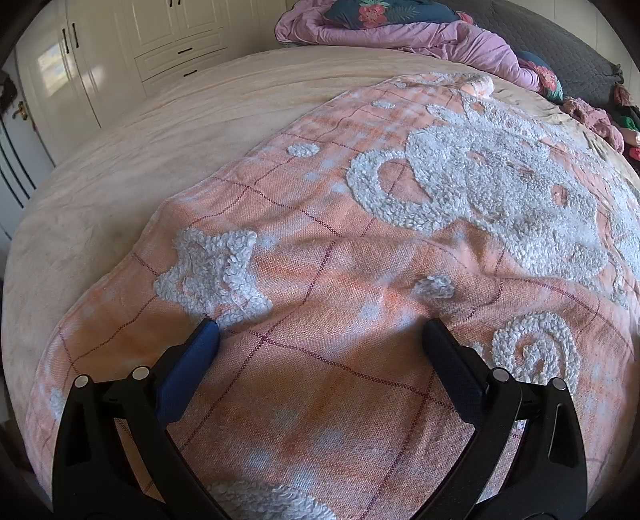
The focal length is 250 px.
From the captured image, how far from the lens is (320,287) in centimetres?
9.7

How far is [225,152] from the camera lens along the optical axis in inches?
7.78

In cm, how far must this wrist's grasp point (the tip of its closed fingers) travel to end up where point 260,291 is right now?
4.2

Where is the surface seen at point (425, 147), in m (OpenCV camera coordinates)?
(0.089, -0.091, 0.181)

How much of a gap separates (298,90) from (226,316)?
1.122 feet

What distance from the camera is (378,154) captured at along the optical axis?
17.4 centimetres

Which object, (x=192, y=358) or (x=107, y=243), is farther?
(x=107, y=243)

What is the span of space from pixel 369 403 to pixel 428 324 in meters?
0.040

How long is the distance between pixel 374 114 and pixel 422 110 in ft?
0.219

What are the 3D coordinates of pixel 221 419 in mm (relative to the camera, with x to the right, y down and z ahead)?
(-38, 65, 76)

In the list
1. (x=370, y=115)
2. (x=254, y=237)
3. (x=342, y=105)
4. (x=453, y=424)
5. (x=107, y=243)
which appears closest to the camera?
(x=453, y=424)

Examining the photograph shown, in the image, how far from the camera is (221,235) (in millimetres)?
121

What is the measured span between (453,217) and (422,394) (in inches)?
3.79

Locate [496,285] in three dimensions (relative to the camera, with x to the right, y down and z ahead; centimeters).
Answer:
(8.4, 1.5, 9.4)

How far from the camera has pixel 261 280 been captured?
104mm

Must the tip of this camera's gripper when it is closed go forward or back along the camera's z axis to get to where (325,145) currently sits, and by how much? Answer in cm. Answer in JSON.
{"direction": "forward", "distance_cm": 5.5}

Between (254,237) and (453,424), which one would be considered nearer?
(453,424)

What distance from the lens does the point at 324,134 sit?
7.83 inches

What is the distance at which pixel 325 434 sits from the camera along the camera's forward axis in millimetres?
73

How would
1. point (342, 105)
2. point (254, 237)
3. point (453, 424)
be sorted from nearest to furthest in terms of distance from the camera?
point (453, 424) < point (254, 237) < point (342, 105)

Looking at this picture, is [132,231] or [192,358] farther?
[132,231]

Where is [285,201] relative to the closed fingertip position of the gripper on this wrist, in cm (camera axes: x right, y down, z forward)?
(-1.9, -6.4, 0.3)

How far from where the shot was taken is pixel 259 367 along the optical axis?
89 mm

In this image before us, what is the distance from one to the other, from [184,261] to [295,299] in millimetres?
67

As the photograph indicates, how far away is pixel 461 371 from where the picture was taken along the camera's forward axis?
67mm

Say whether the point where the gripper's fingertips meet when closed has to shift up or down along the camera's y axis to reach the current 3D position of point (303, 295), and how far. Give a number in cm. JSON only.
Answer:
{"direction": "up", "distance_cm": 1.9}

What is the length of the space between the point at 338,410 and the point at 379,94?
33.6cm
